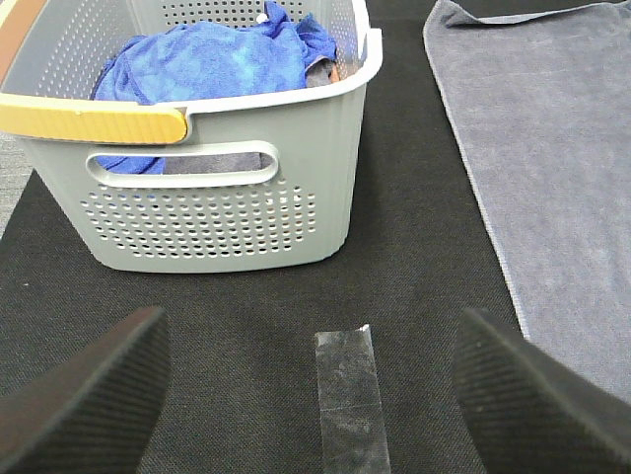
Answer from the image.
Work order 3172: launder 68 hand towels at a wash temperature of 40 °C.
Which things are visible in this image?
The image shows a basket holding fabric, a spread-out grey cloth, a strip of dark tape, a black surface and two dark gripper fingers.

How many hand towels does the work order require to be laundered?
The work order requires 68 hand towels to be laundered.

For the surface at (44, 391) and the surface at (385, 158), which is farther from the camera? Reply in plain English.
The surface at (385, 158) is more distant.

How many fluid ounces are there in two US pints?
There are 32 US fluid ounces in two US pints.

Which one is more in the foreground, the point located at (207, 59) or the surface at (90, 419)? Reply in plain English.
The surface at (90, 419) sits closer.

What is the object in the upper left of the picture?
A grey plastic laundry basket.

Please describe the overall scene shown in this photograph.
A light grey plastic basket containing blue and grey fabric stands on a black surface. A grey cloth lies spread out to its right, and a strip of dark, shiny tape is stuck to the surface in the foreground. Two blurred, dark gripper fingers extend into the view from the lower corners.

